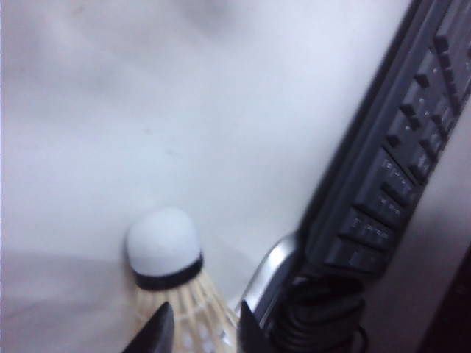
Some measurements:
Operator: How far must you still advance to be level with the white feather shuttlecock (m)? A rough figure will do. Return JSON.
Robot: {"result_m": 0.02}
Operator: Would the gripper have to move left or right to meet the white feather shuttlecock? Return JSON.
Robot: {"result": "left"}
